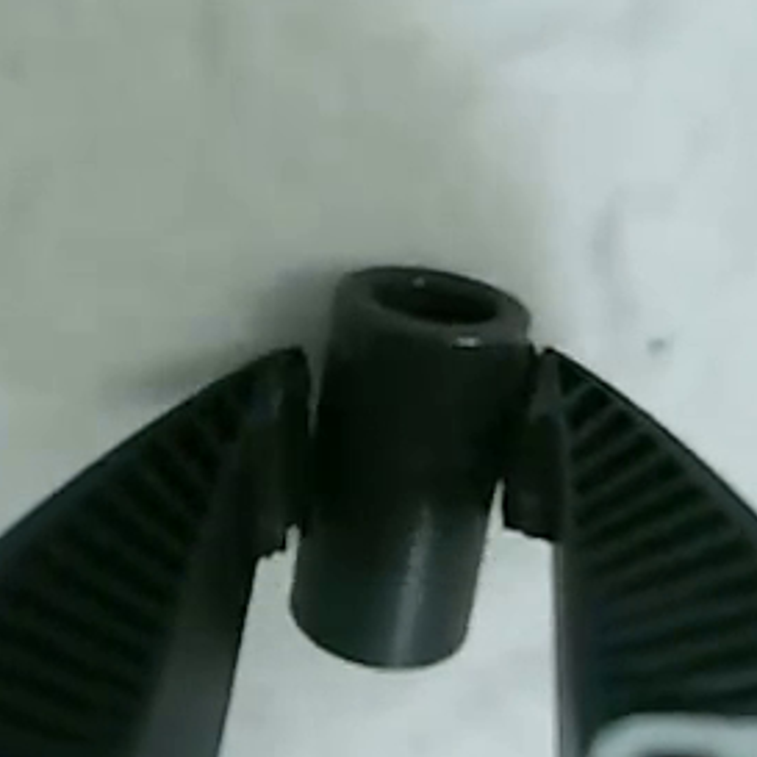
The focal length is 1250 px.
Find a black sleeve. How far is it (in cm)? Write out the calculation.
Location: (406, 533)
Edges: (380, 666), (446, 272)
Apparent span = √((446 - 380)² + (666 - 272)²) = 399 px
True span ≈ 3.8 cm
Distance from the camera = focal length × true span / apparent span = 1250 × 3.8 / 399 = 11.9 cm
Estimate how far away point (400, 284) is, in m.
0.118
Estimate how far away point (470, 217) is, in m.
0.118
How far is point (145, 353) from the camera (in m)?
0.121
